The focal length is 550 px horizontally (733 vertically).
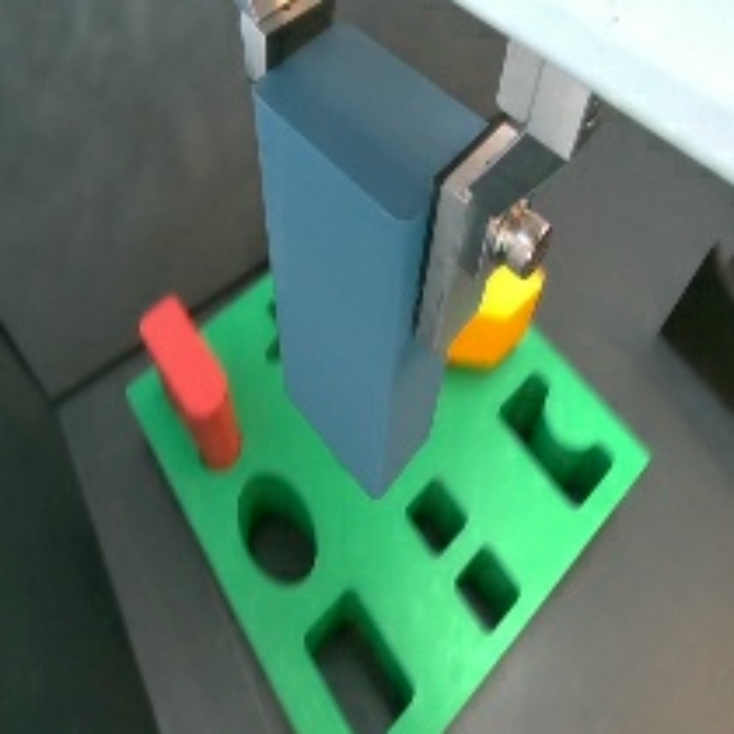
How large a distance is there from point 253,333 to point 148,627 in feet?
0.498

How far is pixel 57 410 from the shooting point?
1.262ft

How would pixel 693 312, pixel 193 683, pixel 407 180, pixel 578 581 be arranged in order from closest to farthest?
pixel 407 180 < pixel 193 683 < pixel 578 581 < pixel 693 312

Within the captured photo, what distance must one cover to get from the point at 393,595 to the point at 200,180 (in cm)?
27.0

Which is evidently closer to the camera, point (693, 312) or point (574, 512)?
point (574, 512)

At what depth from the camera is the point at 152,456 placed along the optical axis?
1.230 feet

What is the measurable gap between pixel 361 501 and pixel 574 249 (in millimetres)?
268

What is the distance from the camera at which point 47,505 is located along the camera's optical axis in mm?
315

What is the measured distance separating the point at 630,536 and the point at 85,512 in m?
0.358

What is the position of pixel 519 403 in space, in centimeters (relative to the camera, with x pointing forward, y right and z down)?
(37.2, 10.0, 1.8)

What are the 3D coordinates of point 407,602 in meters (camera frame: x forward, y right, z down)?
(0.294, 0.021, 0.094)

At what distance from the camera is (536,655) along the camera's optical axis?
335 mm

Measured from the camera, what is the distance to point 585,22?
0.070m

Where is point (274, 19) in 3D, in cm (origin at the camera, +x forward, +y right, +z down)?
(13.5, -2.3, -6.6)

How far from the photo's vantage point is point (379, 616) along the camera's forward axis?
0.953 feet

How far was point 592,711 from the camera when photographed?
1.062 feet

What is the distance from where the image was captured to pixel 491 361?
345mm

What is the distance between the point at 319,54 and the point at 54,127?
0.306 meters

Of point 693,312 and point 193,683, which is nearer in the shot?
point 193,683

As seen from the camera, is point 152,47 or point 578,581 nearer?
point 578,581

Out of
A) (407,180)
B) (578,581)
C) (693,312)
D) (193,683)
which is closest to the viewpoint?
(407,180)

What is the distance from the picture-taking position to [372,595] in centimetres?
29.5

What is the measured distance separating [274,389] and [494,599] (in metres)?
0.164
